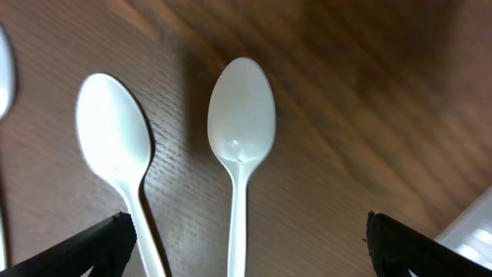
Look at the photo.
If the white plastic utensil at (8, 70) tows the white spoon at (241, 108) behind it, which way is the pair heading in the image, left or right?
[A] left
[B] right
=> A
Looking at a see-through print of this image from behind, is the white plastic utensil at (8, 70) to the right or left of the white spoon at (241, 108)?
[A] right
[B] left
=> A
